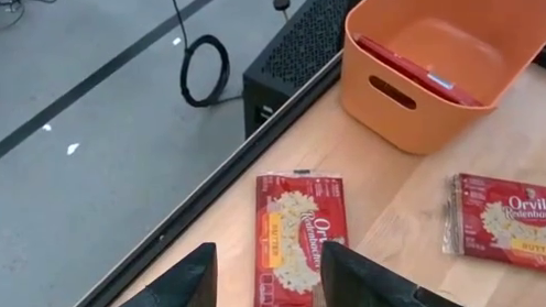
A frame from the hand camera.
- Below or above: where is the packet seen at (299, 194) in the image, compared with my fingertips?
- above
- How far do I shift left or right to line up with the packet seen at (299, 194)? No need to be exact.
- right: 6 cm
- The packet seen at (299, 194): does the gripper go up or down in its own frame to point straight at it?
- down
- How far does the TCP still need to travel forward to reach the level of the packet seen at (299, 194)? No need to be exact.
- 30 cm
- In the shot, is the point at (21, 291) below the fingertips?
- yes
